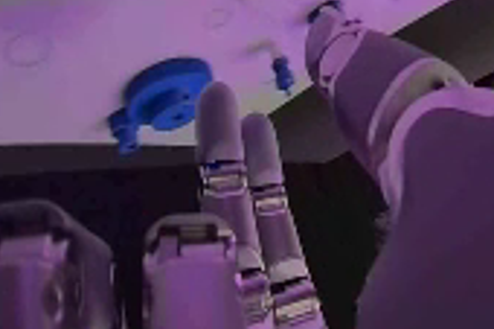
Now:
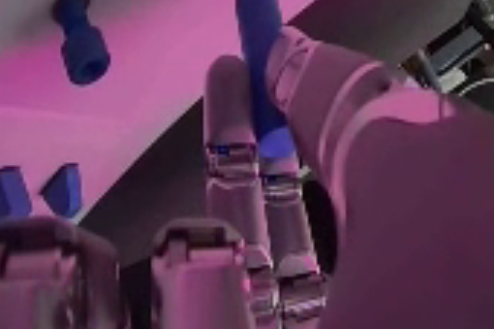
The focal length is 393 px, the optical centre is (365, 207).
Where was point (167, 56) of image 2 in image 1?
out of view
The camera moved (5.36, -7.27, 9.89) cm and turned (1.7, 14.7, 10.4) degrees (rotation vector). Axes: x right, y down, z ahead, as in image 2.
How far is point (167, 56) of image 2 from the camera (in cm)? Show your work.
In image 1: out of view, so can't triangulate
Depth ≈ 16.1 cm
